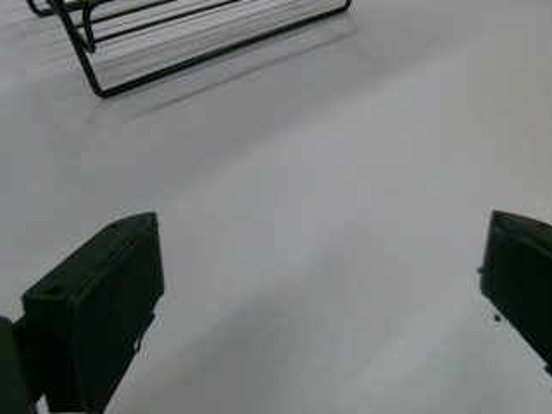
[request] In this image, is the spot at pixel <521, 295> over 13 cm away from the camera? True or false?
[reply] false
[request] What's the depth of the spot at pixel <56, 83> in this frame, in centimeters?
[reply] 22.0 cm
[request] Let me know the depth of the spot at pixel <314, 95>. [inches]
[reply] 8.9 in
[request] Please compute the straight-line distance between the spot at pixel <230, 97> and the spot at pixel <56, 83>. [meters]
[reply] 0.103 m
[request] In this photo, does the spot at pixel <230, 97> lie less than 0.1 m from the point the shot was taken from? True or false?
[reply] false
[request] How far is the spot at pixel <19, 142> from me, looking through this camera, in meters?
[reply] 0.192 m
